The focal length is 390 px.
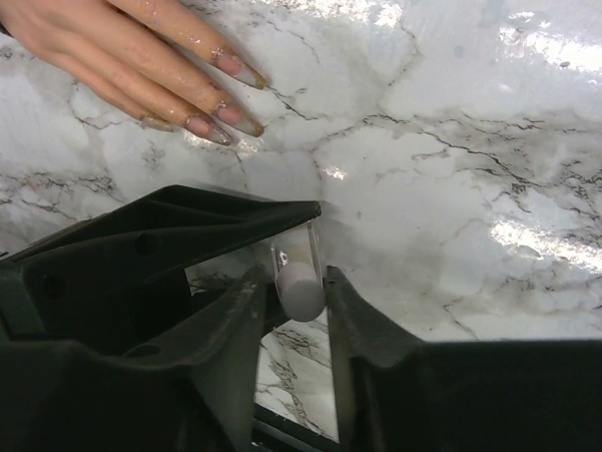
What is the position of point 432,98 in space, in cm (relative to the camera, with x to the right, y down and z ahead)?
(5.5, -5.4, 16.3)

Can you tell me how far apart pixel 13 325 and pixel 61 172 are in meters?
0.16

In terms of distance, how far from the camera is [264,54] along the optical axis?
181mm

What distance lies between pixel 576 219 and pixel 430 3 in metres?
0.11

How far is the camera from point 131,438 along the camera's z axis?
0.158 feet

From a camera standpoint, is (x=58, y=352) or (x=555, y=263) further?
(x=555, y=263)

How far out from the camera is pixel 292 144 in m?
0.19

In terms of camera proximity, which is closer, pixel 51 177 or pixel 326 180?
pixel 326 180

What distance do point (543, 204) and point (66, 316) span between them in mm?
183

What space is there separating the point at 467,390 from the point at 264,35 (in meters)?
0.18

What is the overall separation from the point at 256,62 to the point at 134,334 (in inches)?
5.25

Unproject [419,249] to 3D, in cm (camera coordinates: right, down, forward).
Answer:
(5.7, 1.1, 18.7)

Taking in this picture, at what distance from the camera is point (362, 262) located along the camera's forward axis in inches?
7.88

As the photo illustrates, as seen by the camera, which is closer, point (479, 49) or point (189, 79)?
point (479, 49)

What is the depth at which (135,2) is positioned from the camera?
0.17m

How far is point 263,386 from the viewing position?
25.4 cm

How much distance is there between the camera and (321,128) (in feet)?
0.60

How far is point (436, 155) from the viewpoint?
0.17 metres

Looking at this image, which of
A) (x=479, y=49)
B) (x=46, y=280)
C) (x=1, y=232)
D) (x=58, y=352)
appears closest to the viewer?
(x=58, y=352)

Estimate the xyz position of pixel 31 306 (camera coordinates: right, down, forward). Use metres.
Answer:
(-0.077, 0.023, 0.114)

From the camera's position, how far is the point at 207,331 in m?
0.09

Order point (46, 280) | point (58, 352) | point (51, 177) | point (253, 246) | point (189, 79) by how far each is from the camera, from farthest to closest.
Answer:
point (51, 177)
point (253, 246)
point (189, 79)
point (46, 280)
point (58, 352)

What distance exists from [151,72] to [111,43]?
0.071ft
